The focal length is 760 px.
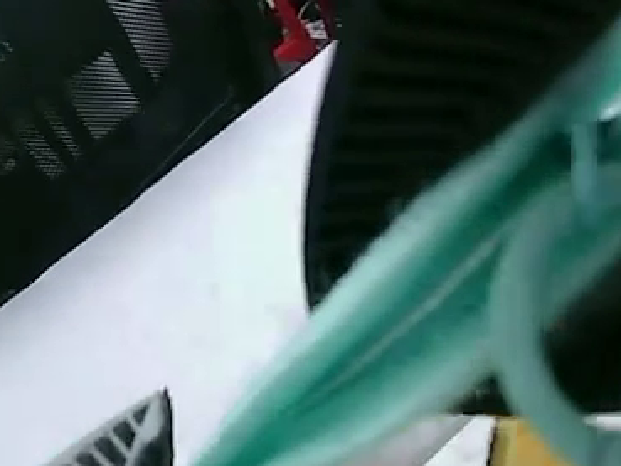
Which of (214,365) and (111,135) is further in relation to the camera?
(111,135)

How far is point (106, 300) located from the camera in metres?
0.45

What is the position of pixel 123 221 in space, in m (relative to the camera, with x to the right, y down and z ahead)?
(-0.130, -0.009, 0.521)

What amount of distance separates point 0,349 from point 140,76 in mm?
255

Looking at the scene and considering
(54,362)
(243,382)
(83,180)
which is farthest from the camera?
(83,180)

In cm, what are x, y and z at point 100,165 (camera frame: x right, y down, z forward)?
(-17.3, -5.6, 61.6)

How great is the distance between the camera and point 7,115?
0.55 meters

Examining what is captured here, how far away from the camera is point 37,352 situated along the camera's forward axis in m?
0.44

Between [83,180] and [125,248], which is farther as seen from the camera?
[83,180]

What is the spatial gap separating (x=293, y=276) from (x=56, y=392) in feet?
0.48

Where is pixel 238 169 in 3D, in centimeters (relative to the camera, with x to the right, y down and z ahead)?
(-4.8, -4.3, 50.8)

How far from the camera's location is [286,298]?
387mm

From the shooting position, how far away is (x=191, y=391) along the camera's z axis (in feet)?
1.19

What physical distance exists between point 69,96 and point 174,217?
155 mm

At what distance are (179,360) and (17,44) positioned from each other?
0.28 metres

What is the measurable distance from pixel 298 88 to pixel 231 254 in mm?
173

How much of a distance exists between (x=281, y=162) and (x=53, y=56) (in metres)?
0.20

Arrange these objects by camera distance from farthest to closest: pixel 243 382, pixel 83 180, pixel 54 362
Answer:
pixel 83 180 → pixel 54 362 → pixel 243 382

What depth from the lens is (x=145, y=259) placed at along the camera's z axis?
18.54 inches

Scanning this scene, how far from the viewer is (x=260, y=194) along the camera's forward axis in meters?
0.47

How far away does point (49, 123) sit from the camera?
1.881ft

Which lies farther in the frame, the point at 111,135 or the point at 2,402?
the point at 111,135

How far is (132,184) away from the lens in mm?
638
